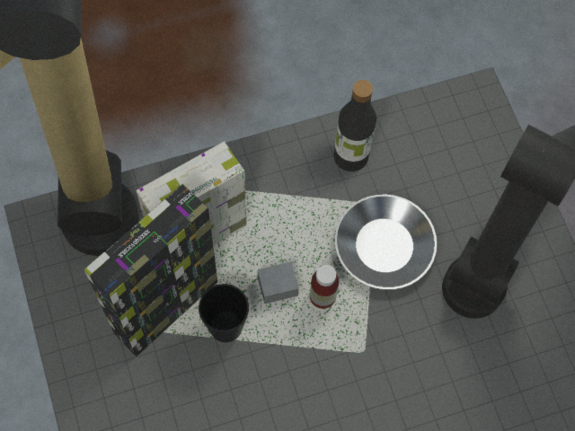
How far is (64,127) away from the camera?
1333 mm

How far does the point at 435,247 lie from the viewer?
1.68 metres

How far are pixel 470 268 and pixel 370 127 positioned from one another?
0.27 meters

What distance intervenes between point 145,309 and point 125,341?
123 mm

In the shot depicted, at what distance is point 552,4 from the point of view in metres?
2.85

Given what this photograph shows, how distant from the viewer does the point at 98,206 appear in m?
1.55

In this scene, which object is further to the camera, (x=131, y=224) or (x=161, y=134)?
(x=161, y=134)

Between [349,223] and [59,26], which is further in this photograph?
[349,223]

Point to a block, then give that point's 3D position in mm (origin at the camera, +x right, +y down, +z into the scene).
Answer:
[278,282], at (-15, 106, 1639)

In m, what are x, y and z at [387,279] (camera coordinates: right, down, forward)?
(0.162, 0.104, 1.671)

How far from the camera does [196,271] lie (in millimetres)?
1550

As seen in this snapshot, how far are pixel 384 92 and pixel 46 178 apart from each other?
0.90 meters

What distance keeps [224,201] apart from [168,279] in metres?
0.16

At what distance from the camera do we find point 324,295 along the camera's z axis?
5.255 feet

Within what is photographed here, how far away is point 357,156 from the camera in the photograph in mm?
1706

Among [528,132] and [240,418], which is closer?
[528,132]

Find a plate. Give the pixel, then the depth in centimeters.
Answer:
(385, 241), 170.5 centimeters

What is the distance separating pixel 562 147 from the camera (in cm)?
130.5

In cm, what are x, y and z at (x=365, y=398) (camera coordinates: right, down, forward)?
(12.1, 28.5, 160.8)
